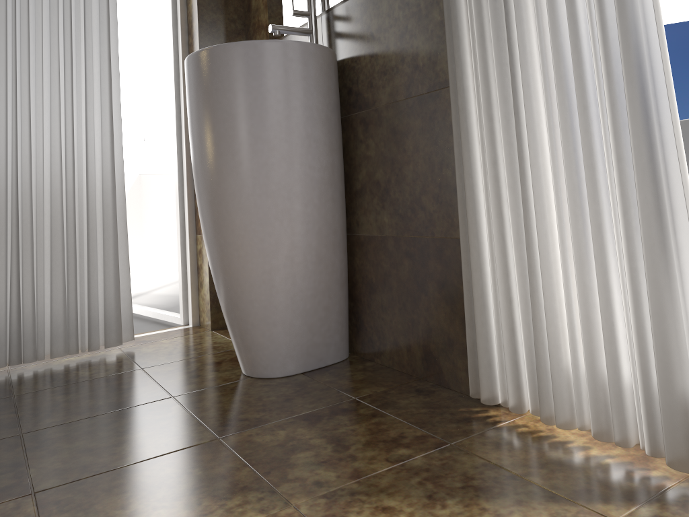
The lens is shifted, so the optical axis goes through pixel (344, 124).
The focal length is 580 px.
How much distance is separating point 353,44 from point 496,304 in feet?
2.85

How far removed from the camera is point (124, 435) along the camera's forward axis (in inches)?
48.9

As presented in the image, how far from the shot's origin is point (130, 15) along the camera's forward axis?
9.46ft

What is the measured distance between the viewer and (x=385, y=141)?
1605 millimetres

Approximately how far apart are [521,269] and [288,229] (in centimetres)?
63

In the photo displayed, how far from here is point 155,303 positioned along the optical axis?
2.58 m

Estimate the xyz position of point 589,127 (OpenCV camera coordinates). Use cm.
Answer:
(43, 1, 102)

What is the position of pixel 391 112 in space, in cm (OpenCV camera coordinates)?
(13, -3, 158)

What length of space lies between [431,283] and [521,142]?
0.49 m

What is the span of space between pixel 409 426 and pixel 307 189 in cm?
62

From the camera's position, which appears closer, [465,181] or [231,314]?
[465,181]

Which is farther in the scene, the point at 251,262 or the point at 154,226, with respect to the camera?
the point at 154,226

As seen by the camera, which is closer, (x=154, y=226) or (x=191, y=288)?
(x=191, y=288)

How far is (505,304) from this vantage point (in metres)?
1.16

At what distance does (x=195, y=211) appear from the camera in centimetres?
237

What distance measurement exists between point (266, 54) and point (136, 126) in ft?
4.89

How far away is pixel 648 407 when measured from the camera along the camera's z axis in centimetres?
93

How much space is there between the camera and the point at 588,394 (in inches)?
39.8

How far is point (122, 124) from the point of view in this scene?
291cm

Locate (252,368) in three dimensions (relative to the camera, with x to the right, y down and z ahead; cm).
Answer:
(-25, 66, 158)

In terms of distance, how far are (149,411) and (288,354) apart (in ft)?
1.20

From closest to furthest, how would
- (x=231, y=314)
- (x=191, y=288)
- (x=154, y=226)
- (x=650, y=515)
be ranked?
(x=650, y=515) < (x=231, y=314) < (x=191, y=288) < (x=154, y=226)

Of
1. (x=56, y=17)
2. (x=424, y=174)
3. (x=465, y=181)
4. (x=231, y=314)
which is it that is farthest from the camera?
(x=56, y=17)
